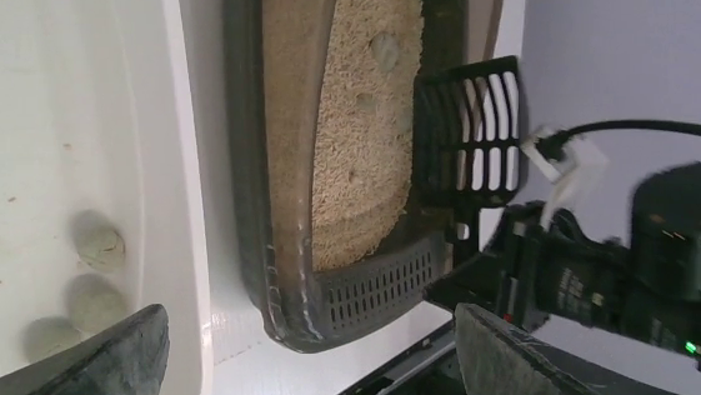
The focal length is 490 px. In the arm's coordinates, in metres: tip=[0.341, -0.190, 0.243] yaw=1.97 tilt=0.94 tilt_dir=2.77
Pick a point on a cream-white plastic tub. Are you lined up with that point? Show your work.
Cream-white plastic tub: at (54, 98)
Going straight down, the gripper lands at: (66, 221)
Gap right in the picture ~ 0.001 m
Gap up in the picture ~ 0.075 m
Picture right, in the arm's axes = (cos(yaw), sin(yaw)) = (cos(1.97), sin(1.97)) = (-0.389, 0.921)
Picture up, in the arm's axes = (-sin(yaw), cos(yaw)) = (-0.921, -0.389)
Move = gap right * picture right + gap up * picture up = 0.001 * (-0.389, 0.921) + 0.075 * (-0.921, -0.389) = (-0.069, -0.028) m
Goal = tip + move = (0.341, -0.190) + (-0.069, -0.028) = (0.272, -0.218) m
Distance to move = sqrt((-0.069)**2 + (-0.028)**2) = 0.074 m
Lined up (within 0.02 m)? 0.074 >= 0.02, so no
